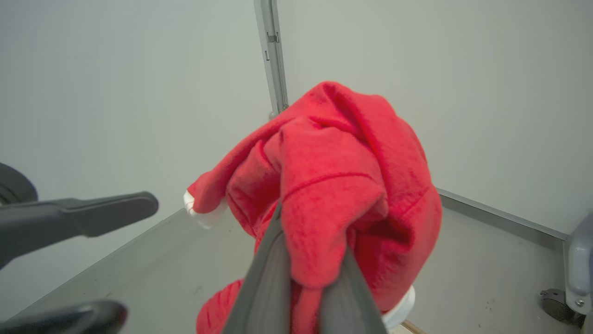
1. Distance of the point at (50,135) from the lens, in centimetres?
It's roughly 45.9 centimetres from the lens.
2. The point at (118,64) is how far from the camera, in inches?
I'd say 19.9 inches.
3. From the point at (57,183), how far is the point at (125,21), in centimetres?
Best guess: 39.6 centimetres.
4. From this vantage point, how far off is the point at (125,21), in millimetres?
It's about 488 millimetres away.
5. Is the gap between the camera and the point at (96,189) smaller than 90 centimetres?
yes
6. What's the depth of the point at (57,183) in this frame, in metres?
Somewhere near 0.492 metres.
